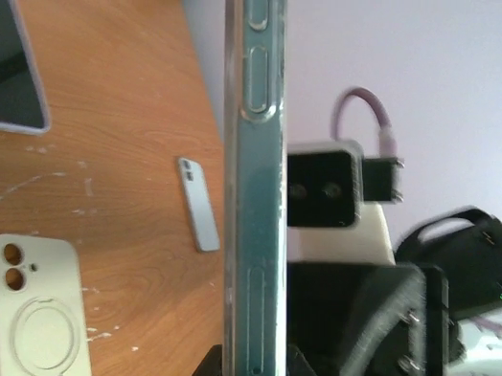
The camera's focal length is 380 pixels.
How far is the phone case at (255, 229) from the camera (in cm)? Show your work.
Real span ≈ 1.1 cm
Endpoints: (225, 229), (285, 229)
Span in pixels = 285 - 225 = 60 px
Depth = focal length × real span / span in pixels = 380 × 1.1 / 60 = 7.0 cm
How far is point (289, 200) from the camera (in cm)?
19.9
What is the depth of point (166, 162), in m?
0.529
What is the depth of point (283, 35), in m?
0.065
